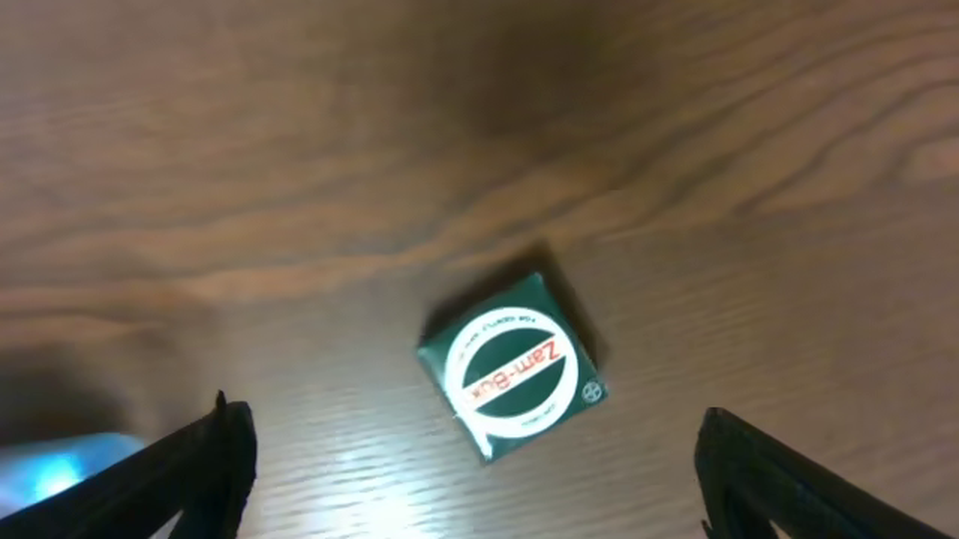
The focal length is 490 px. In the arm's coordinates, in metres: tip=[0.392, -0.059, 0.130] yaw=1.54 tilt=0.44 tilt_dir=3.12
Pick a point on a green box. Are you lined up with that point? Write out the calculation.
Green box: pixel (513, 369)
Going straight down, the gripper lands at: (477, 354)
Error right in the picture ≈ 0.015 m
Error up in the picture ≈ -0.007 m
Picture right, in the arm's axes = (cos(yaw), sin(yaw)) = (cos(1.54), sin(1.54)) = (0.031, 1.000)
Picture up, in the arm's axes = (-sin(yaw), cos(yaw)) = (-1.000, 0.031)
Move = error right × picture right + error up × picture up = 0.015 × (0.031, 1.000) + (-0.007) × (-1.000, 0.031) = (0.007, 0.015) m
Target = tip + move = (0.392, -0.059) + (0.007, 0.015) = (0.399, -0.044) m
Length of the move = √(0.007² + 0.015²) = 0.017 m
Lined up (within 0.02 m)? 0.017 < 0.02, so yes
